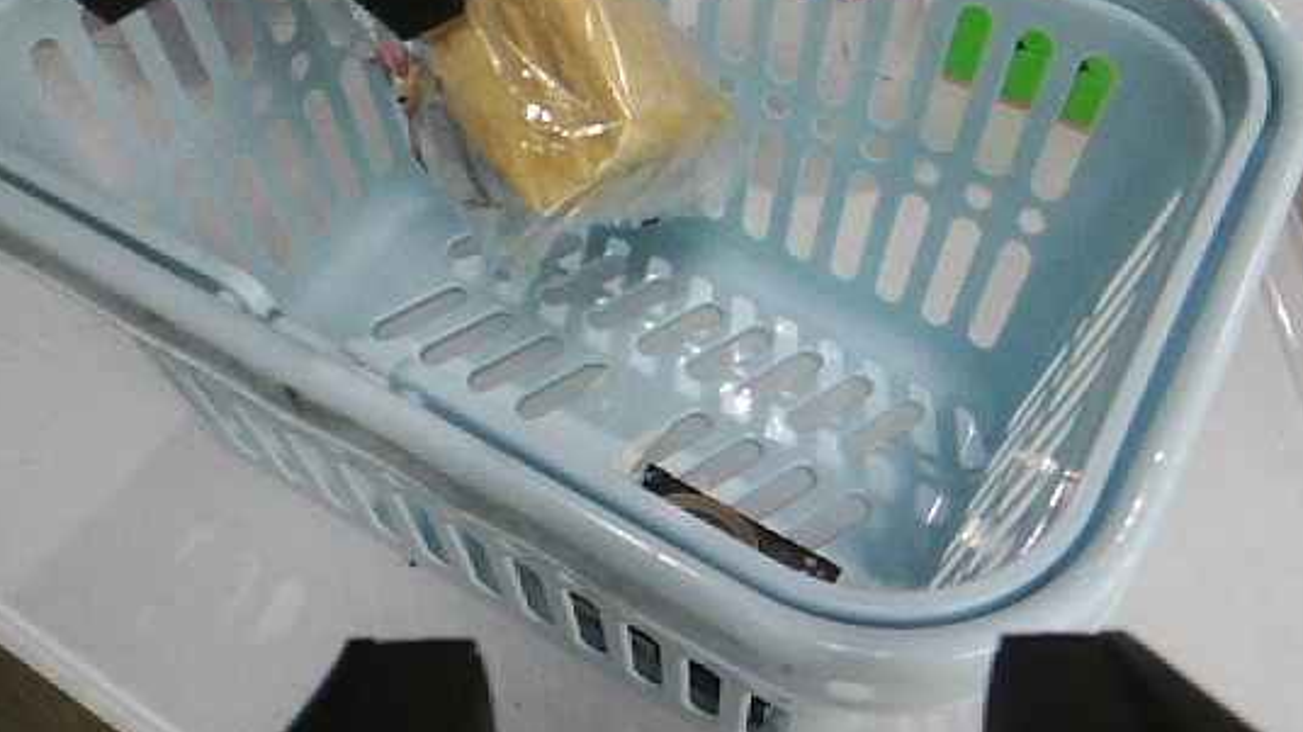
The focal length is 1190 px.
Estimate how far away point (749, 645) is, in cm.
21.0
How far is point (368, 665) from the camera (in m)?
0.105
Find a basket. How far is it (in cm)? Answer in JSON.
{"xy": [932, 358], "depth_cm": 45.2}
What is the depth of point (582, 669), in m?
0.393
